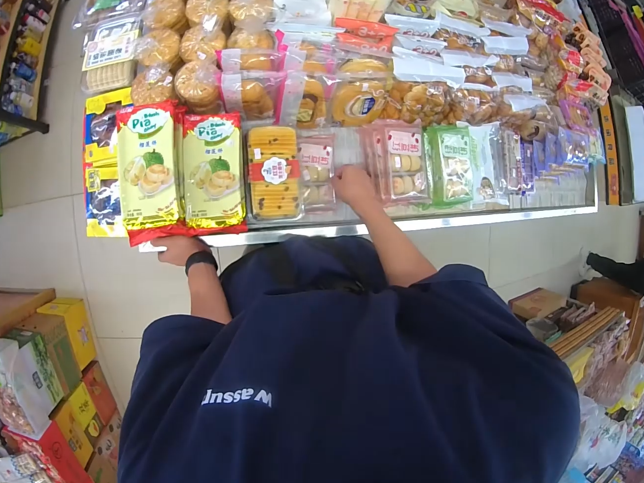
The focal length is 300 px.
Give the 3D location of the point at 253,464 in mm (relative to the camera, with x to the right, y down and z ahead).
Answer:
(-47, 160, 169)

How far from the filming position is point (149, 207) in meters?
0.45

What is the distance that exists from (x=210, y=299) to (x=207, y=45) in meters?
0.49

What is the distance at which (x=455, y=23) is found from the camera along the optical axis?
1.819ft

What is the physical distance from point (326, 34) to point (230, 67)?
20.9 centimetres

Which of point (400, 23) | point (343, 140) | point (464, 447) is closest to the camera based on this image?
point (464, 447)

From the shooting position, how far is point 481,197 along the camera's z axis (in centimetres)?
63.8

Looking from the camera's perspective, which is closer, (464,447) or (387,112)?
(464,447)

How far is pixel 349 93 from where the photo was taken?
0.59m

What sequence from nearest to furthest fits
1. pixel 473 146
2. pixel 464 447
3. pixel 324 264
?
pixel 464 447
pixel 324 264
pixel 473 146

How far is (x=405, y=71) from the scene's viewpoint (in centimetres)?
52.7

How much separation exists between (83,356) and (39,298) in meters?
0.40

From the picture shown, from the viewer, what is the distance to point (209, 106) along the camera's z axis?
54.8 centimetres

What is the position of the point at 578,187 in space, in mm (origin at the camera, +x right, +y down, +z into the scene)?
(1053, -206, 891)

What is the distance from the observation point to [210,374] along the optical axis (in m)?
0.26

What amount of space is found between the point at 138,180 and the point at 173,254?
19.4 cm

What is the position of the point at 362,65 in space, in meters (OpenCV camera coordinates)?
(0.088, -0.366, 0.554)

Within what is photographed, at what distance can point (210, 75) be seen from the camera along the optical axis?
1.475ft

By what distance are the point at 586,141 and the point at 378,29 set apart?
2.559 feet

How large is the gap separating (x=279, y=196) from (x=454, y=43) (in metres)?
0.56

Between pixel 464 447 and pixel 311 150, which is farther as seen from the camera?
pixel 311 150

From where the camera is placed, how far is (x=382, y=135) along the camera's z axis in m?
0.61

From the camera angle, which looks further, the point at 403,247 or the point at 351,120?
the point at 351,120
